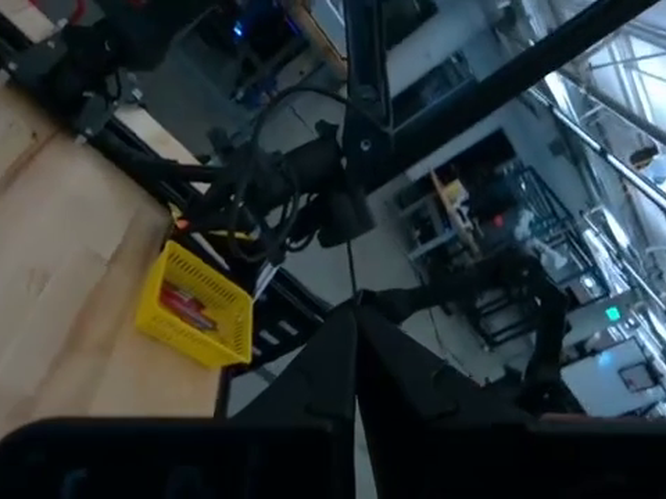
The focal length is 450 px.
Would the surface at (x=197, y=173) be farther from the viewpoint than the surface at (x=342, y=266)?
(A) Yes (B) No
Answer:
B
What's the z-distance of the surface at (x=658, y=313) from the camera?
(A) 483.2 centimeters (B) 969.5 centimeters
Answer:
A
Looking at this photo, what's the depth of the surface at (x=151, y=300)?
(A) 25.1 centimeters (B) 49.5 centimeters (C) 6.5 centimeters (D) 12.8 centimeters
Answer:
B
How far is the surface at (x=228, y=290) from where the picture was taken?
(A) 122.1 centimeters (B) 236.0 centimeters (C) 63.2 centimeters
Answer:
C
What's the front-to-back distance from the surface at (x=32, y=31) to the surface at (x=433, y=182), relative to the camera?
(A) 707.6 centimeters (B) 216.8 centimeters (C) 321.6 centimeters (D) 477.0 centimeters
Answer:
D
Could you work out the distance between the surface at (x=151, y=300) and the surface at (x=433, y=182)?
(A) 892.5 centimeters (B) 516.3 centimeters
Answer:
B
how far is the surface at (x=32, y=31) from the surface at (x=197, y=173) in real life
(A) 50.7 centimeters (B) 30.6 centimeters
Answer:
B
